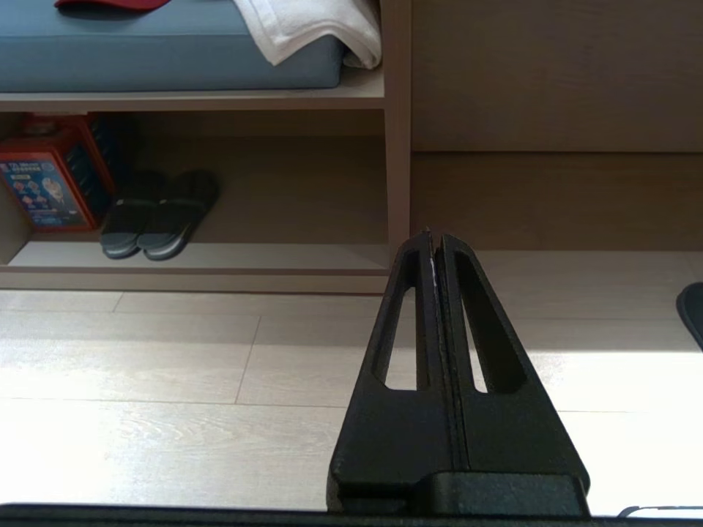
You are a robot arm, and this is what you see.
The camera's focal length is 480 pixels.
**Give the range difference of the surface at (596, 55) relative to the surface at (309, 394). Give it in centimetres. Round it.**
About 25 cm.

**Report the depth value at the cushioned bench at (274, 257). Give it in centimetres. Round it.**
Looks like 98 cm.

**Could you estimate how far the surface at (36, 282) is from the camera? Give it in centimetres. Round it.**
It's 105 cm away.

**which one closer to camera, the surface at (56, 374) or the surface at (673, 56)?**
Looks like the surface at (56, 374).

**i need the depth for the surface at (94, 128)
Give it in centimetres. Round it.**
Roughly 107 cm from the viewpoint.

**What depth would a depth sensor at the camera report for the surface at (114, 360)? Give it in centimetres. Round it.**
Its depth is about 93 cm.

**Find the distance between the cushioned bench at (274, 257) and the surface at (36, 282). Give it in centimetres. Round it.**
That's roughly 51 cm.

